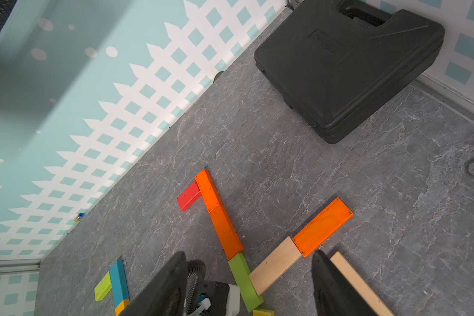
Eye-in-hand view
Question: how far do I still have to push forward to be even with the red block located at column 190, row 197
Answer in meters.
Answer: ~0.28 meters.

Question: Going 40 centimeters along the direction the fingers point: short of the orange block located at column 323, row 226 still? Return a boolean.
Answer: False

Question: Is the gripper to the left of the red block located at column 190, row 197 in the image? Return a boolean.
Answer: False

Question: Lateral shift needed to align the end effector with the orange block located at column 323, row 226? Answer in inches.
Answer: Right: 4 inches.

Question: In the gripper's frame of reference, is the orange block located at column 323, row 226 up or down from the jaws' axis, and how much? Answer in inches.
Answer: Down: 5 inches.

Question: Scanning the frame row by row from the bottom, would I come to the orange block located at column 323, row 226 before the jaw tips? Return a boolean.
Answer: False.

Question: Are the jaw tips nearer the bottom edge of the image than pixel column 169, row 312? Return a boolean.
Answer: False.

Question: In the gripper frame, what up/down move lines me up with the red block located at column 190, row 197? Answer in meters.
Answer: Down: 0.19 meters.

